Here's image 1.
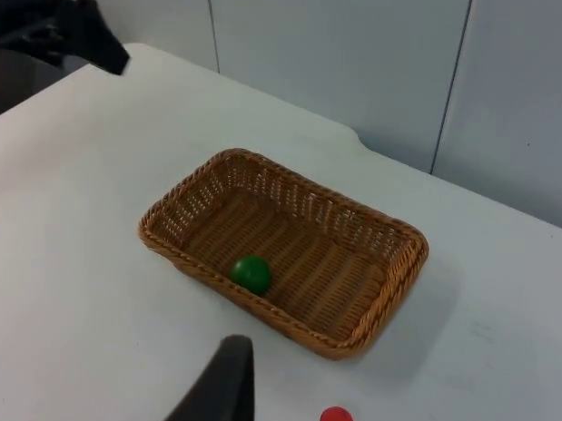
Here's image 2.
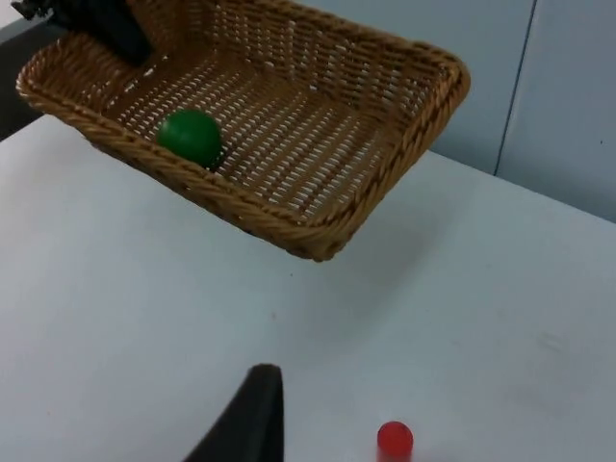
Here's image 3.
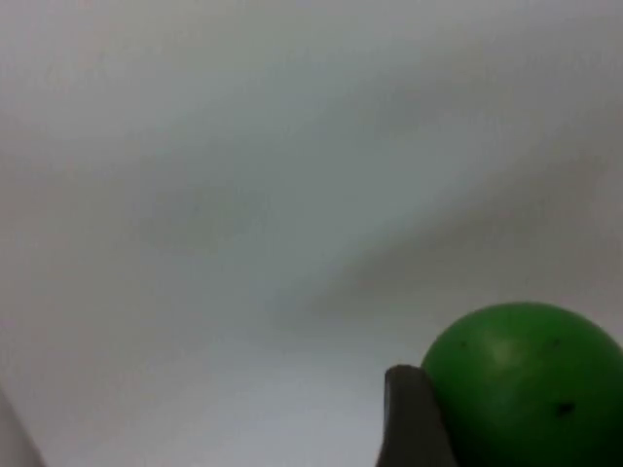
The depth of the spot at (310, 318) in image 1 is 60.0 centimeters.
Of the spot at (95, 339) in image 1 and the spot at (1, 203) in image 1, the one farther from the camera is the spot at (1, 203) in image 1.
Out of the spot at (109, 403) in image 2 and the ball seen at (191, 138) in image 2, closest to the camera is the ball seen at (191, 138) in image 2.
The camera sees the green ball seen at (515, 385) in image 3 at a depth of 10.1 centimeters.
